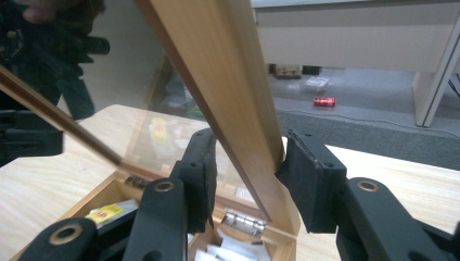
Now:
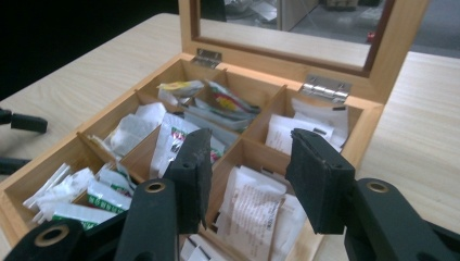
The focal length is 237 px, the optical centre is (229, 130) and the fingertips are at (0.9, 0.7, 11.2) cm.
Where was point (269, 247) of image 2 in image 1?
out of view
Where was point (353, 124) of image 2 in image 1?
[272, 255]
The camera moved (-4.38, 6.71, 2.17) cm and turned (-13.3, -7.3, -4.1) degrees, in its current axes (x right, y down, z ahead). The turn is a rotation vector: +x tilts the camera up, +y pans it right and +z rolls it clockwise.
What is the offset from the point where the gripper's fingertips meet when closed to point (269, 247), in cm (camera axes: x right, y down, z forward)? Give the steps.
Match in image 1: out of view, so can't triangulate
Depth by eye ≈ 15.5 cm
Right of the camera = (x - centre x) × depth / focal length = (269 - 229) × 15.5 / 237 = 2.6 cm
Down from the camera = (y - centre y) × depth / focal length = (247 - 130) × 15.5 / 237 = 7.7 cm
From the fingertips = (right, down, depth) - fingertips = (2.6, 7.7, 15.5) - (0.9, 0.7, 11.2) = (1.7, 7.0, 4.3) cm
Between the fingers? no
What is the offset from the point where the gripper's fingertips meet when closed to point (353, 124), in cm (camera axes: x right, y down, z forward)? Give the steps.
Match in image 1: (272, 255)
Lens distortion: small
Without the rotation = (272, 255) rotated by (13.3, 7.3, 4.1) degrees = (292, 197)
Parallax in y = 197 - 124 = 73 px
Pixels from centre = 197 - 130 = 67 px
Depth = (focal length × move down - pixels from centre × move ahead) / parallax = (237 × 6.71 - 67 × 2.17) / 73 = (1590.27 - 145.39) / 73 = 1444.88 / 73 = 19.8 cm
Right of the camera = (x - centre x) × depth / focal length = (353 - 229) × 19.8 / 237 = 10.4 cm
Down from the camera = (y - centre y) × depth / focal length = (124 - 130) × 19.8 / 237 = -0.5 cm
From the fingertips = (right, down, depth) - fingertips = (10.4, -0.5, 19.8) - (0.9, 0.7, 11.2) = (9.5, -1.2, 8.6) cm
Between the fingers? no
